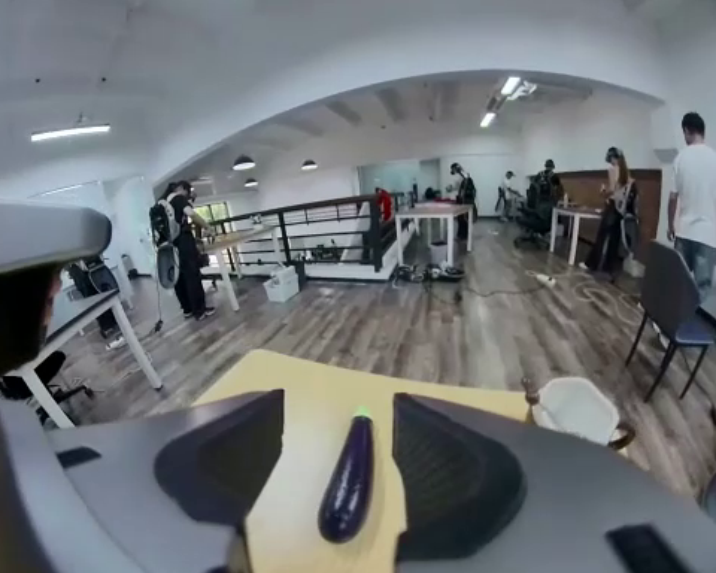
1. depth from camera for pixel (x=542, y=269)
2.69 m.
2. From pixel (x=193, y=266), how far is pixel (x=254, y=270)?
1.50 m.
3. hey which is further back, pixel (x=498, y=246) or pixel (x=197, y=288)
Pixel (x=498, y=246).
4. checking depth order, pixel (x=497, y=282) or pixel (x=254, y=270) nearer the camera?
Pixel (x=497, y=282).
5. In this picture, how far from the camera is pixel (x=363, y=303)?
2.29 m.
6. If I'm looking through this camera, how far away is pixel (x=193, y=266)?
2.23 m.
